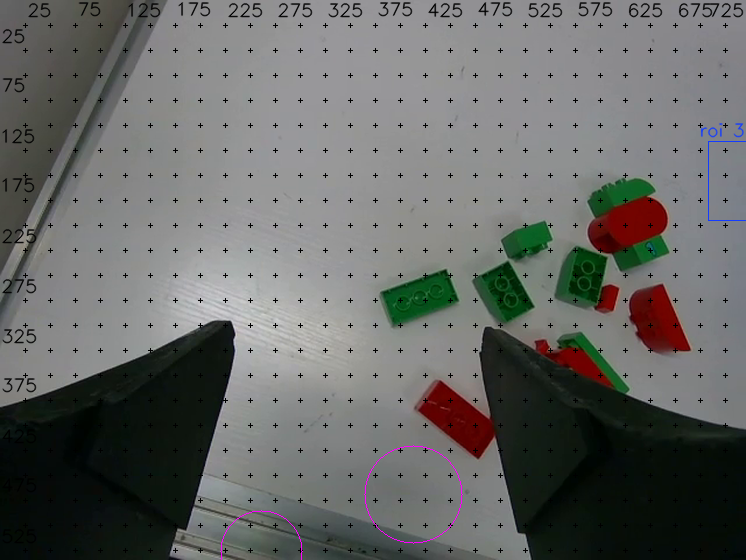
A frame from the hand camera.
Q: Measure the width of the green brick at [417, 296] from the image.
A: 3.3 centimetres
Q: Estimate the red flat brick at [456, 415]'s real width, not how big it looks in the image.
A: 3.2 centimetres
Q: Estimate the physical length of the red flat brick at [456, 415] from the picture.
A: 7.0 centimetres
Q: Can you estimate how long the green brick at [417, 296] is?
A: 6.4 centimetres
